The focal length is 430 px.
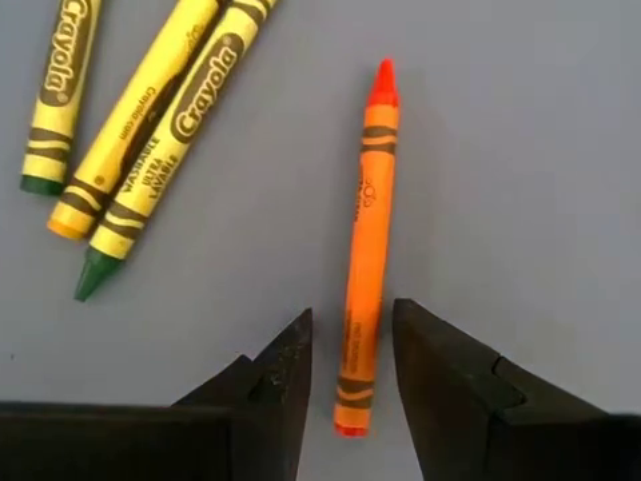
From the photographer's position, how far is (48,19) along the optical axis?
0.106 meters

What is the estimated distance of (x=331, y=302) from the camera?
110 mm

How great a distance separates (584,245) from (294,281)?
7.8 cm

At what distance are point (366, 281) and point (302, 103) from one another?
48 millimetres

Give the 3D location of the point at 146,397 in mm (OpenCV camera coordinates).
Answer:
(-43, 39, 104)

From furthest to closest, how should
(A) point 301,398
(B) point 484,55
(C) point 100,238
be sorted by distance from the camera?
1. (B) point 484,55
2. (C) point 100,238
3. (A) point 301,398

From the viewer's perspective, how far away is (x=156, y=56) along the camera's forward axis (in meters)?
0.101

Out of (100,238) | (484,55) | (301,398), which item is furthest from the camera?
(484,55)

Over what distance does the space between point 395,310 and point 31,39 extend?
113 millimetres

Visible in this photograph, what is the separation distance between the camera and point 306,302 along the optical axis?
0.109 m

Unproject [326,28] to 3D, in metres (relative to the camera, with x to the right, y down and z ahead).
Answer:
(0.001, -0.055, 0.114)

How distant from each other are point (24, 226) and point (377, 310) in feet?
0.290

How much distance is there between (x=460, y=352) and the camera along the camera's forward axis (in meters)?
0.076

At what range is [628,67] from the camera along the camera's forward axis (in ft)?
0.400

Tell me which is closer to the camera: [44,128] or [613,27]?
[44,128]

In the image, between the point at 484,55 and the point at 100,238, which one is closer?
the point at 100,238

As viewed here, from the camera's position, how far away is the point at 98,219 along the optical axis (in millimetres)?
103

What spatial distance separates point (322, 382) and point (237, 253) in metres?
0.039

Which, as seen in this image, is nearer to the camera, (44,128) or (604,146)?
(44,128)

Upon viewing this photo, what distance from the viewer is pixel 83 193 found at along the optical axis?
9.7 cm

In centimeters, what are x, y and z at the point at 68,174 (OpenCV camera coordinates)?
(-6.2, -1.6, 10.3)

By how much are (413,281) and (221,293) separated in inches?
1.93

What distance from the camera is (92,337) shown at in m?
0.103
